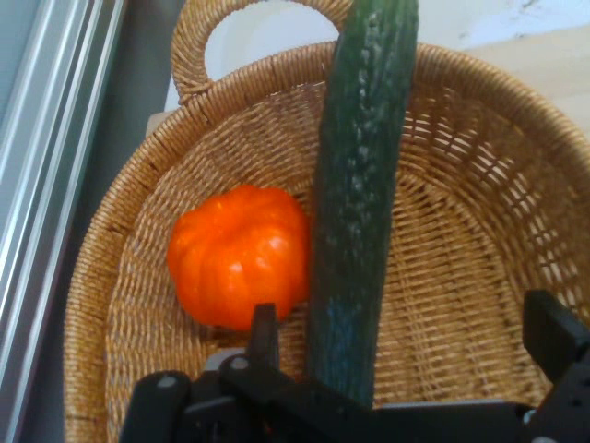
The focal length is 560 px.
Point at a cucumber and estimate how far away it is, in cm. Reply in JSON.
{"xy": [370, 80], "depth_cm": 23.9}
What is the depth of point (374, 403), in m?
0.29
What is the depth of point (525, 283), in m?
0.28
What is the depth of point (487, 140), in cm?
29.0
